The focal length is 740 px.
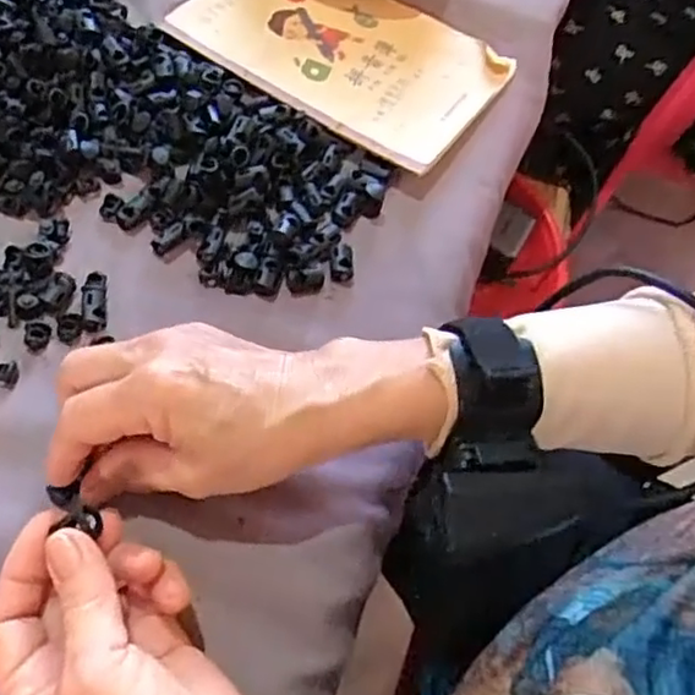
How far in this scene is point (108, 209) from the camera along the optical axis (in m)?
0.399

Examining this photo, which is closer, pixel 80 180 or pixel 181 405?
pixel 181 405

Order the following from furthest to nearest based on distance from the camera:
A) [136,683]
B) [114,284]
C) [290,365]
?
[114,284] → [290,365] → [136,683]

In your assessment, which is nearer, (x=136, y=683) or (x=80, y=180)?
(x=136, y=683)

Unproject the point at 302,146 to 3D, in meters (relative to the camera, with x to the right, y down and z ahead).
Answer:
(-0.028, -0.122, 0.430)

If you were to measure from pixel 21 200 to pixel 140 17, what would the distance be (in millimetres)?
185

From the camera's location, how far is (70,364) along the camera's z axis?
0.311 meters

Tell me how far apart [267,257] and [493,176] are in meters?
0.166

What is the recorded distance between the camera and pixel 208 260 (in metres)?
0.396

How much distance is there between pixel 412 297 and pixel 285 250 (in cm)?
7.4

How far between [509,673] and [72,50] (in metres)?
0.416

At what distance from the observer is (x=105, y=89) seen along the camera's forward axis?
1.383 feet

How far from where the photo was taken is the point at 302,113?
17.67 inches

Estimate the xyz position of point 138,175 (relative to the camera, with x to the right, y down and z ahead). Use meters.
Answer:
(-0.125, -0.104, 0.419)

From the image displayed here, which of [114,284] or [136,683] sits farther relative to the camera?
[114,284]

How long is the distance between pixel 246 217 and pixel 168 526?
0.174 meters

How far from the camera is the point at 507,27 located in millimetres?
531

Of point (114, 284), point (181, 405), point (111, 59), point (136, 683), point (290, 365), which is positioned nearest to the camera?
point (136, 683)

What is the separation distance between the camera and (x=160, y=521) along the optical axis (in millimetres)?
326

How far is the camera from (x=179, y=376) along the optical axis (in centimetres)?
28.7

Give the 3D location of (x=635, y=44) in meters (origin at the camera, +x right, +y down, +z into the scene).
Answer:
(0.282, -0.306, 0.740)

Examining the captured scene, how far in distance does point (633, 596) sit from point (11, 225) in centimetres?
35.1

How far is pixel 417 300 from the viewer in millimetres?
411
